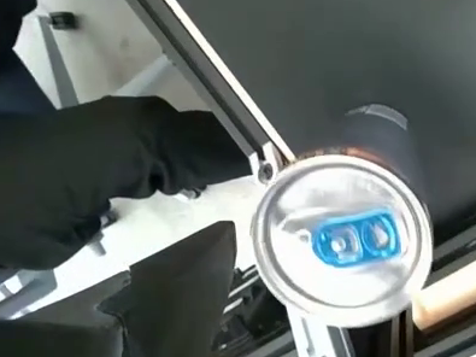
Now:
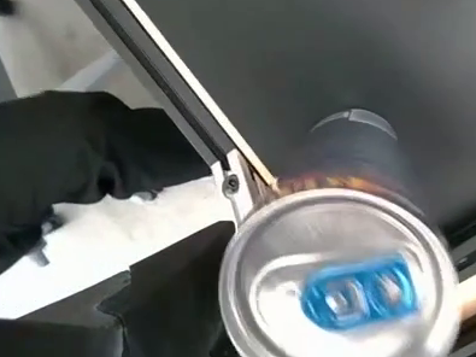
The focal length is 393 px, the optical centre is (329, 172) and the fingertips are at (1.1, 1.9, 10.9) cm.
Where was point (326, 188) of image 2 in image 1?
[330, 154]
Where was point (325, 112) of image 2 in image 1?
[347, 108]
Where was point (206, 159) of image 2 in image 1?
[244, 150]
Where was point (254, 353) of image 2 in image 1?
[276, 286]
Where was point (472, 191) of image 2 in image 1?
out of view
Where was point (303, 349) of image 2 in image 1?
[313, 283]
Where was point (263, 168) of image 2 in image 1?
[292, 156]
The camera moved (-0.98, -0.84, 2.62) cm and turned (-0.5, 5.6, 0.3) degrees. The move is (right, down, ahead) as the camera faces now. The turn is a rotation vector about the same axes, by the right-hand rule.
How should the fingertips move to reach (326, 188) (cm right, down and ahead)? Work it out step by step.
In image 1: (330, 154)
Lens distortion: small
With the camera's turn undone = (330, 154) rotated by (0.5, -5.6, -0.3) degrees = (291, 151)
Disparity in y = 151 - 188 = -37 px
Pixels from centre = 151 - 172 = -21 px
Depth = (focal length * move down - pixels from centre * move ahead) / disparity = (393 * (-0.84) - (-21) * 2.62) / (-37) = (-330.12 - (-55.02)) / (-37) = -275.1 / (-37) = 7.4 cm
Right of the camera = (x - centre x) * depth / focal length = (326 - 329) * 7.4 / 393 = -0.1 cm
Down from the camera = (y - centre y) * depth / focal length = (188 - 172) * 7.4 / 393 = 0.3 cm
Offset = (right, down, depth) - fingertips = (-0.1, 0.3, 7.4) - (1.1, 1.9, 10.9) = (-1.2, -1.6, -3.5) cm
Between the fingers? no
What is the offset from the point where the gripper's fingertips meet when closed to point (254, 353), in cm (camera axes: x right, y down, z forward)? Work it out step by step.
In image 1: (276, 286)
Lens distortion: small
With the camera's turn undone = (276, 286) rotated by (0.5, -5.6, -0.3) degrees = (237, 285)
Disparity in y = 285 - 353 = -68 px
Pixels from centre = 285 - 172 = 113 px
Depth = (focal length * move down - pixels from centre * move ahead) / disparity = (393 * (-0.84) - 113 * 2.62) / (-68) = (-330.12 - 296.06) / (-68) = -626.18 / (-68) = 9.2 cm
Right of the camera = (x - centre x) * depth / focal length = (254 - 329) * 9.2 / 393 = -1.8 cm
Down from the camera = (y - centre y) * depth / focal length = (353 - 172) * 9.2 / 393 = 4.2 cm
Offset = (right, down, depth) - fingertips = (-1.8, 4.2, 9.2) - (1.1, 1.9, 10.9) = (-2.9, 2.3, -1.7) cm
Between the fingers? maybe
